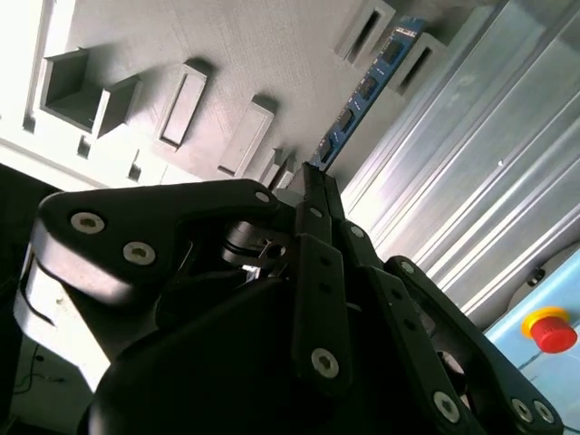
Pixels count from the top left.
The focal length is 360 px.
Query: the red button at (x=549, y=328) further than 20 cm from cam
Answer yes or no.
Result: yes
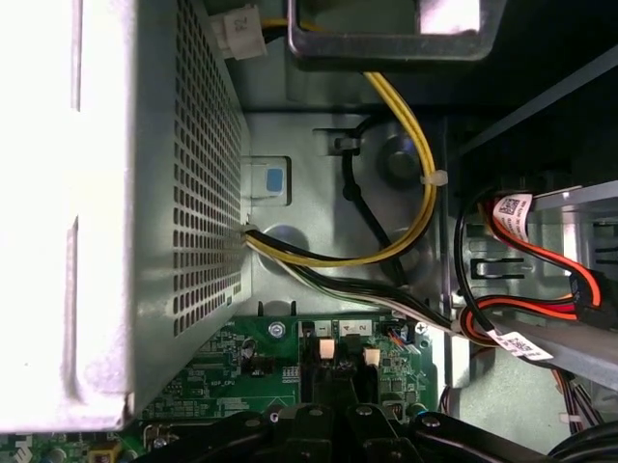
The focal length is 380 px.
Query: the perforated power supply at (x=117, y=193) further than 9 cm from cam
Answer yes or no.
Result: no
